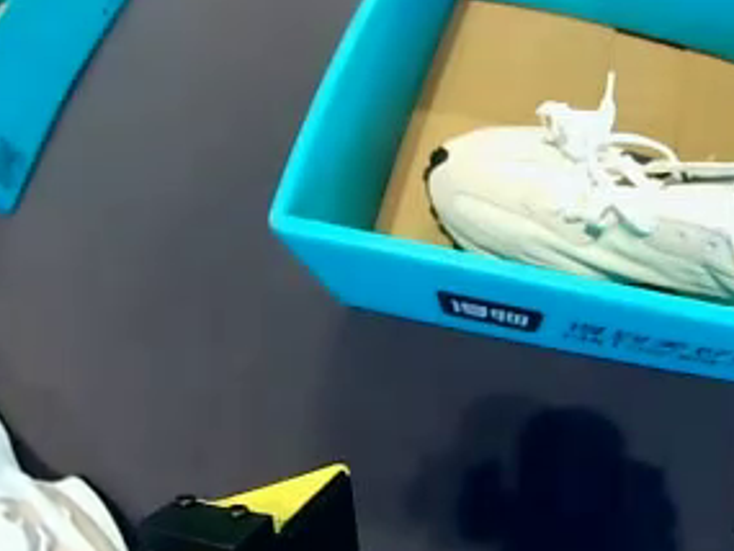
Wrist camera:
Between the spot at x=178, y=410 and the spot at x=243, y=104, which is nearer the lens?
Answer:
the spot at x=178, y=410
How far does the camera sit from the spot at x=619, y=155 in metres?
Answer:
0.271 meters
Work out how far the spot at x=341, y=99 is from the camera's viewpoint. Use metres.
Answer:
0.281 meters
